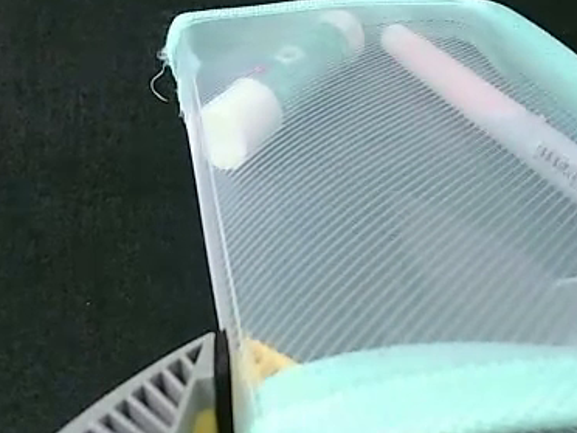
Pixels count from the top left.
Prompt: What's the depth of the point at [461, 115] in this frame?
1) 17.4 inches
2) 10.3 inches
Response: 2

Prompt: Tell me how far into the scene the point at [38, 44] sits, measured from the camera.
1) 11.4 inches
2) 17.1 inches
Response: 1

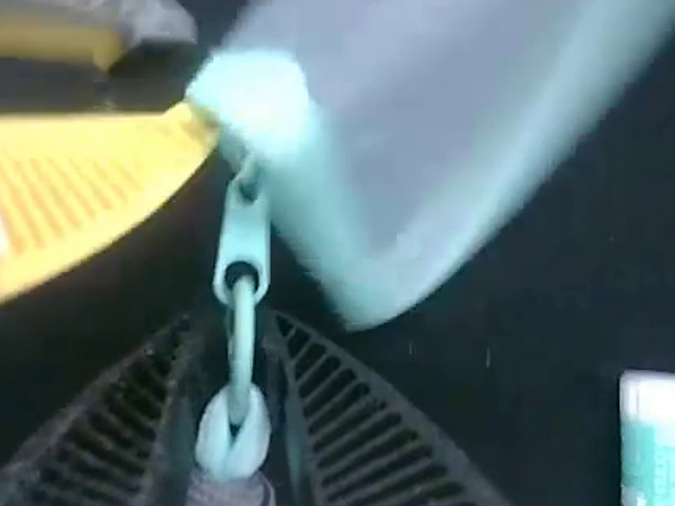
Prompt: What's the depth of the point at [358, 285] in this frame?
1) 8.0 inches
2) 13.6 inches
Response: 1

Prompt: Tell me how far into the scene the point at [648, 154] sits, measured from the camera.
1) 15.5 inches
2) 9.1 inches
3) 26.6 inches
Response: 2

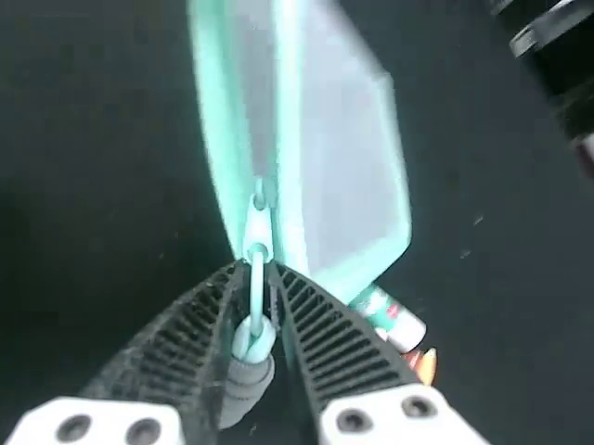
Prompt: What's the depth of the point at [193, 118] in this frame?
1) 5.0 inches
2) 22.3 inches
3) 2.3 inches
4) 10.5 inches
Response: 4

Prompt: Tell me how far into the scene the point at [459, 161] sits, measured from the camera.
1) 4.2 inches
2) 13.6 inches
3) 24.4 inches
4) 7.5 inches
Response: 2

